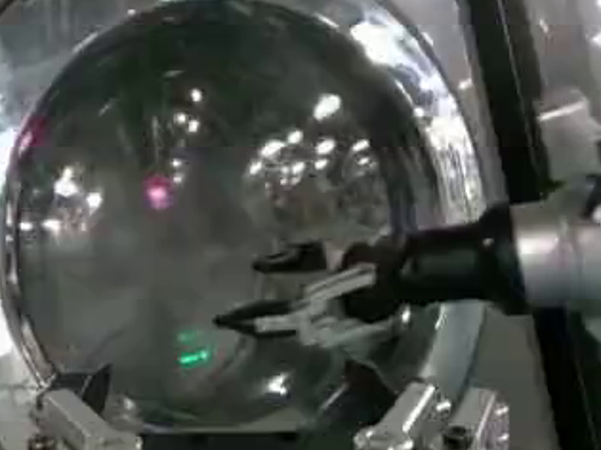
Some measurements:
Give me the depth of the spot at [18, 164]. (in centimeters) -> approx. 49.0 centimeters
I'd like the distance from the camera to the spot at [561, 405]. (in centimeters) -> approx. 81.0 centimeters
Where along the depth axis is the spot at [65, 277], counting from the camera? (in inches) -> approx. 20.9 inches
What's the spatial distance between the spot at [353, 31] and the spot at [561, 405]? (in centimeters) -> approx. 51.5 centimeters
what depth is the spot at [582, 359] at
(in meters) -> approx. 0.816 meters
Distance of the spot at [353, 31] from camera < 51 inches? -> yes
